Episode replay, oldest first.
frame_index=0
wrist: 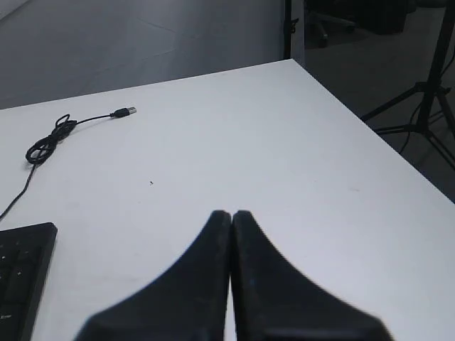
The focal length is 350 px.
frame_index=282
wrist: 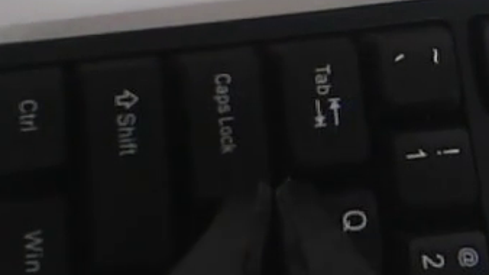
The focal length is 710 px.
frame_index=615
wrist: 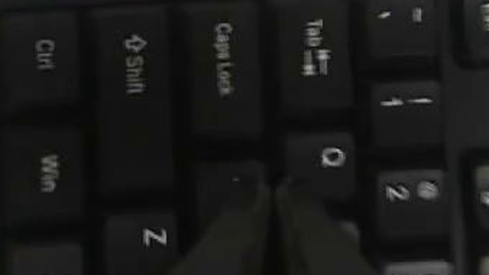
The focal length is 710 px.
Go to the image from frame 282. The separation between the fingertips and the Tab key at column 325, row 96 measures 3.5 centimetres.
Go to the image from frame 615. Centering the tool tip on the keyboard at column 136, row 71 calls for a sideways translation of 2.8 centimetres to the left.
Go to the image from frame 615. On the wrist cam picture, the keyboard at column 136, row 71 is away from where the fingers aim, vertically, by 2.1 centimetres up.
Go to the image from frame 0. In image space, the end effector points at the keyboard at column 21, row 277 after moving down.
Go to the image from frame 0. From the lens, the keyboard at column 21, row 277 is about 30.1 centimetres away.
